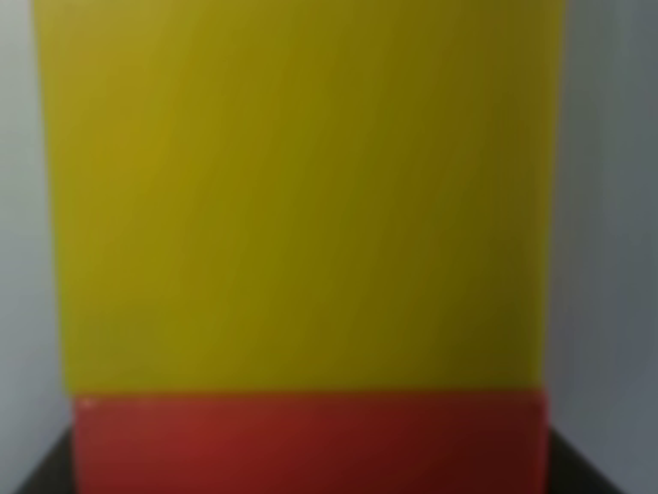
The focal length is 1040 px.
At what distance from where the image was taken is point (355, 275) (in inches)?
3.97

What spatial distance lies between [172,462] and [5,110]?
4.8cm

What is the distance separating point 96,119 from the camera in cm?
9.5

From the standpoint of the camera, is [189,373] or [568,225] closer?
[189,373]

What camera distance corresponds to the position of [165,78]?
9.4 centimetres

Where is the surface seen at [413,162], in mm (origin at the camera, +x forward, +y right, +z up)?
(98, 8, 8)

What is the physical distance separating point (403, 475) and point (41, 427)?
0.055 metres

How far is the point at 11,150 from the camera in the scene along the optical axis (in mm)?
125

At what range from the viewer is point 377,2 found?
93 mm

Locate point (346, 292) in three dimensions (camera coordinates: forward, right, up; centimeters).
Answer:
(10.1, 0.2, -0.4)

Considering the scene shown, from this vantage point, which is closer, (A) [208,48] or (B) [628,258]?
(A) [208,48]

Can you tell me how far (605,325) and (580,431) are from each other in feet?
0.050

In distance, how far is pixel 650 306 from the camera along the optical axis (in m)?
0.134

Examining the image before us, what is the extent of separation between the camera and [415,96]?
0.096m

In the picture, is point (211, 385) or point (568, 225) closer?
point (211, 385)

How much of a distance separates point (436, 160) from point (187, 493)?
0.042 metres

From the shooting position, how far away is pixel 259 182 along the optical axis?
9.7 cm

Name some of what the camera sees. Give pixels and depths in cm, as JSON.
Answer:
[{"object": "yellow cube", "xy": [297, 134], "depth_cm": 9.6}]
